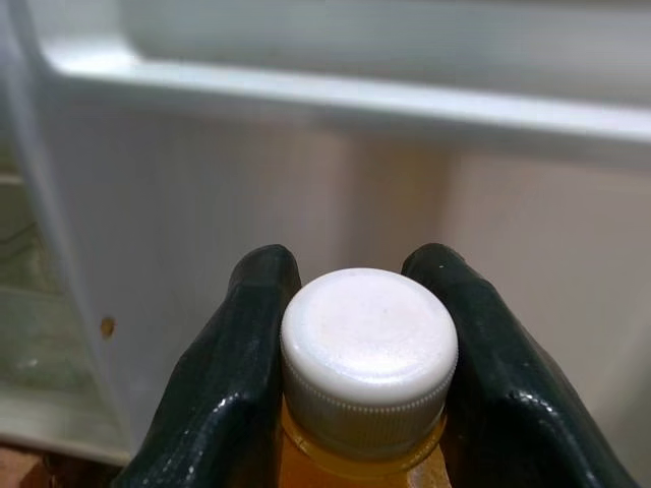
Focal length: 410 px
how far away is the spot at pixel <460, 296> from the camera in this shot
Answer:
7.2 centimeters
Can you estimate how far the spot at pixel <414, 293> is from the spot at pixel <118, 357>?
Answer:
26.2 centimeters
distance the spot at pixel <460, 296> and the spot at pixel <487, 322>
Answer:
0.8 centimeters
